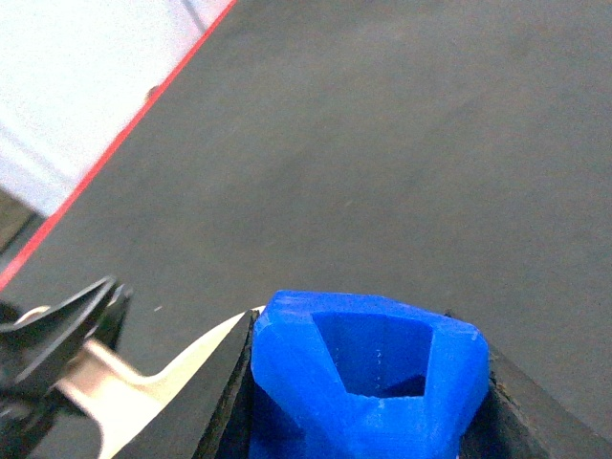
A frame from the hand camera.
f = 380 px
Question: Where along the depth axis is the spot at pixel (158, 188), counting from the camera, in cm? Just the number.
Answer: 71.5

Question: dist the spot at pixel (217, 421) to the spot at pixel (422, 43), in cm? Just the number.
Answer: 74.0

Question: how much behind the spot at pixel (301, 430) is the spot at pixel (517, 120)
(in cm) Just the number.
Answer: 42.5

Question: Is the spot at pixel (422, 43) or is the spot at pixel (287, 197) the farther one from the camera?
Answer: spot at pixel (422, 43)

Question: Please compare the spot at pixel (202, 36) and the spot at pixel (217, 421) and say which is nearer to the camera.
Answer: spot at pixel (217, 421)

